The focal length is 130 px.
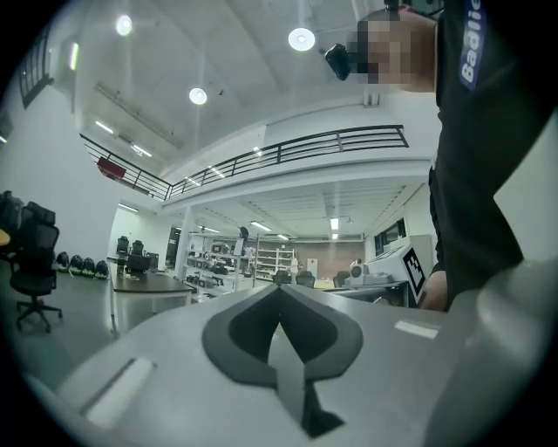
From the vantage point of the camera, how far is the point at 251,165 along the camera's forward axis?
303.6cm

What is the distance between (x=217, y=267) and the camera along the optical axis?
8.682 feet

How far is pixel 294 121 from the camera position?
322.6 centimetres

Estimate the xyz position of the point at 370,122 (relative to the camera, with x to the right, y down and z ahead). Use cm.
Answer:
(215.5, -227.3, 224.3)

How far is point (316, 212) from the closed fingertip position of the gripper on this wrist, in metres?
3.589

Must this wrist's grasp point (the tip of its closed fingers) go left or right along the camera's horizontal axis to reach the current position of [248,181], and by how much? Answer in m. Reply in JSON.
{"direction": "left", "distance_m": 0.611}

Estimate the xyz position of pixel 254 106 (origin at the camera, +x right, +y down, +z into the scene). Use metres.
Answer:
(-0.700, -3.343, 3.121)

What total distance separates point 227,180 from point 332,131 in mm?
2495

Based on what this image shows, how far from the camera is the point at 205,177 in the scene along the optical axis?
12.101 ft

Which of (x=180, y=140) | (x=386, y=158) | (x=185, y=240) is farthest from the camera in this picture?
(x=180, y=140)

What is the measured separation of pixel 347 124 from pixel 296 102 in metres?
1.600

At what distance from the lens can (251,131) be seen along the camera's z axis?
3695 millimetres

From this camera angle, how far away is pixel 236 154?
428.2 centimetres

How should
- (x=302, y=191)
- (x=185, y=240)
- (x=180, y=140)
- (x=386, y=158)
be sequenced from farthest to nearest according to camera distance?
(x=180, y=140) > (x=185, y=240) > (x=302, y=191) > (x=386, y=158)

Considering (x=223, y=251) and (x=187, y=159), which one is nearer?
(x=223, y=251)

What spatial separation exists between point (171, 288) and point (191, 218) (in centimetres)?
280.1

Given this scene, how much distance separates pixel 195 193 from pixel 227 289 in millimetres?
2656

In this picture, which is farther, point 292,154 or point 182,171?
point 182,171

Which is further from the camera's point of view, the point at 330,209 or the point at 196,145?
the point at 196,145

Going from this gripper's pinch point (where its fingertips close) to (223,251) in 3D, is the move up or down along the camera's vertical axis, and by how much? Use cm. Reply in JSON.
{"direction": "down", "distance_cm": 59.1}

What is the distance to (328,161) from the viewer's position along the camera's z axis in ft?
6.122

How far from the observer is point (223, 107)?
121.78 inches

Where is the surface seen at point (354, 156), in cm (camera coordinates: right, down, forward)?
(113.8, -95.2, 168.5)

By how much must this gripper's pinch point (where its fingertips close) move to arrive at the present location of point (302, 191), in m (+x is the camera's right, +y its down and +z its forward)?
(0.432, -0.565, 2.153)

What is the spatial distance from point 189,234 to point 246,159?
2.506 meters

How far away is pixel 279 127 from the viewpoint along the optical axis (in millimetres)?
3385

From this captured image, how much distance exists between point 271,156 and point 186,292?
2.980m
